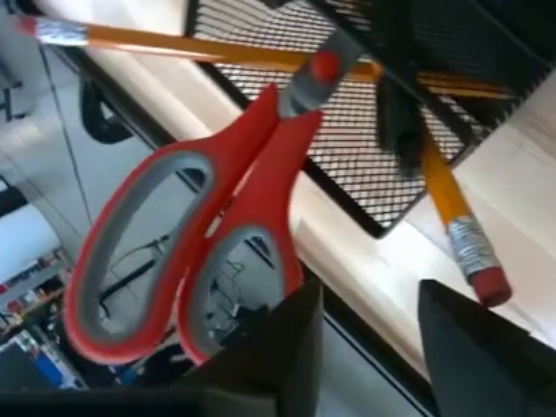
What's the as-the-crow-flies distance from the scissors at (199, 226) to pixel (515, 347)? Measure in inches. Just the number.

3.8

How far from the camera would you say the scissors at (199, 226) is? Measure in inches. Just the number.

5.4

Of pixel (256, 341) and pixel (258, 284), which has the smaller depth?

pixel (256, 341)

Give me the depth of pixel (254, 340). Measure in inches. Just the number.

2.9

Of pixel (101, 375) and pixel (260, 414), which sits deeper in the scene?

pixel (101, 375)

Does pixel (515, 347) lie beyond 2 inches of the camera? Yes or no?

Yes.

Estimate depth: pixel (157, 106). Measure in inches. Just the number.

17.1

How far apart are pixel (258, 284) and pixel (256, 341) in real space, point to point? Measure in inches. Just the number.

100.5

